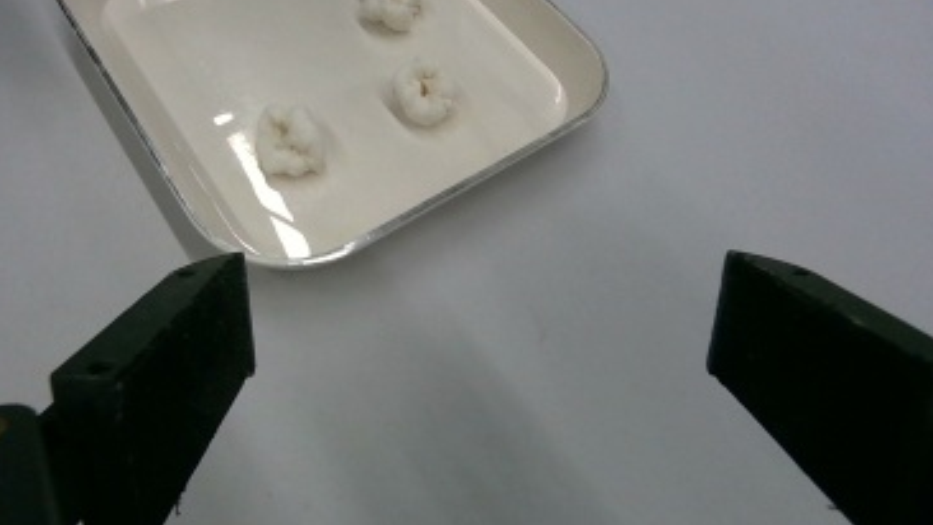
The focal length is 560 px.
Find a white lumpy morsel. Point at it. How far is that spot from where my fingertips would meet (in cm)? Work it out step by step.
Where the fingertips would meet: at (473, 271), depth: about 11.2 cm
White lumpy morsel: at (289, 149), depth: about 16.7 cm
Ahead = object depth - fingertip depth = 16.7 - 11.2 = 5.5 cm
Right of the fingertips: about -5.1 cm
Down from the fingertips: about -3.4 cm
Straight-line distance = sqrt(ahead^2 + right^2 + down^2) = sqrt(5.5^2 + (-5.1)^2 + (-3.4)^2) = 8.2 cm
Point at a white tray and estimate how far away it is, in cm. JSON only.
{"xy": [223, 29], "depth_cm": 19.9}
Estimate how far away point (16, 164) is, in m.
0.163
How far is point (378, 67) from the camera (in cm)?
20.1
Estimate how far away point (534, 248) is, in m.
0.177
